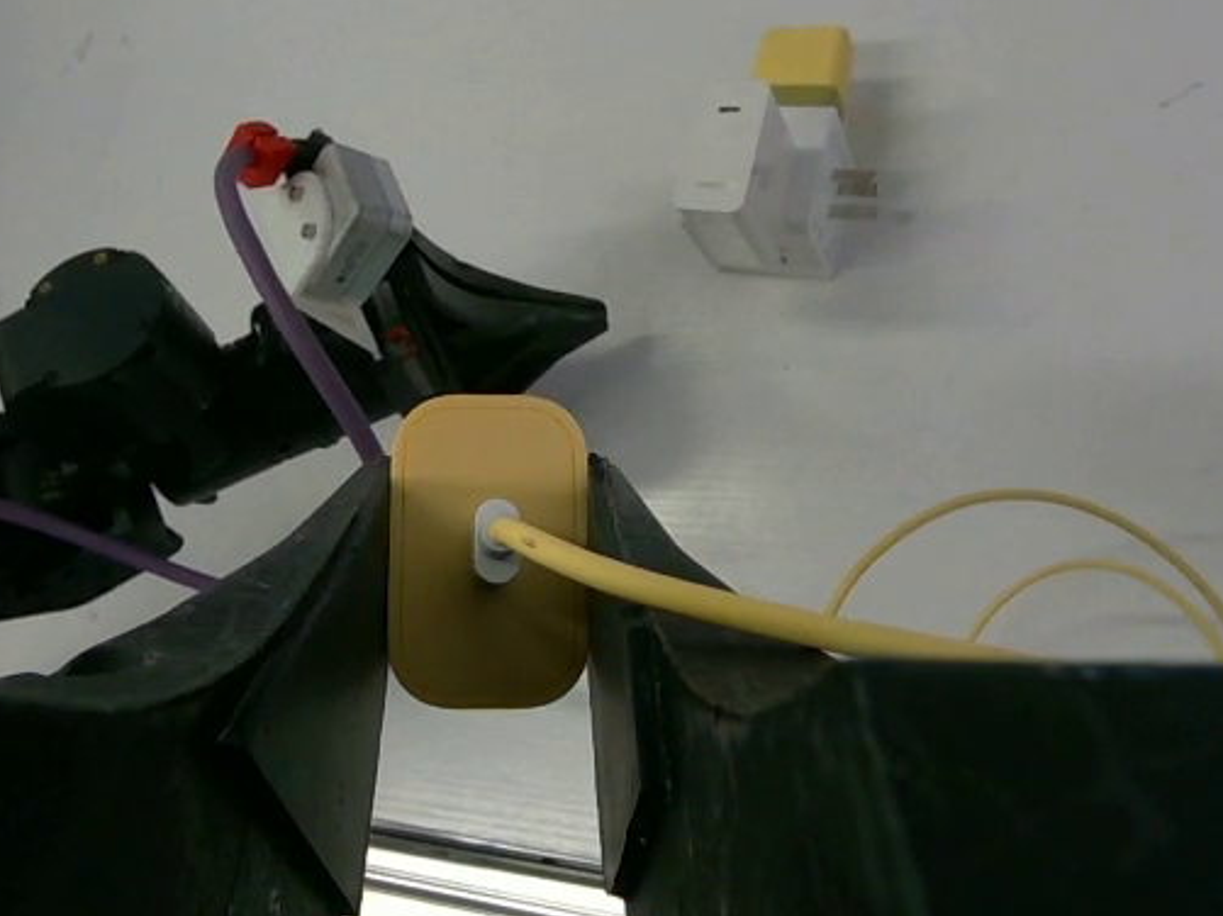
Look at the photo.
<question>After a horizontal flip (left swapped with right), which half of the image would the yellow cube at (802, 59) be in, right or left?</question>
<answer>Left.</answer>
<question>Is it false that the yellow cube at (802, 59) sits left of the photo's centre?</question>
<answer>Yes.</answer>
